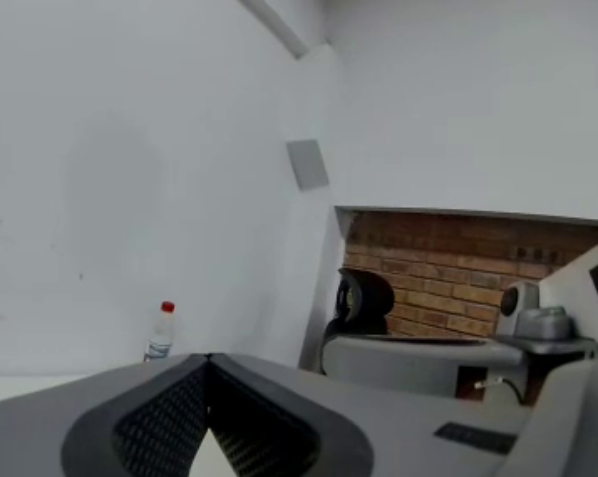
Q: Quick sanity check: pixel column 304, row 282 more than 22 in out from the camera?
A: yes
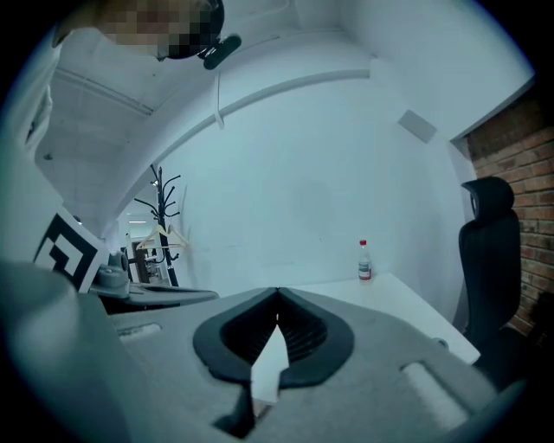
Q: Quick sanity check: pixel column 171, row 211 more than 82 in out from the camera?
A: no
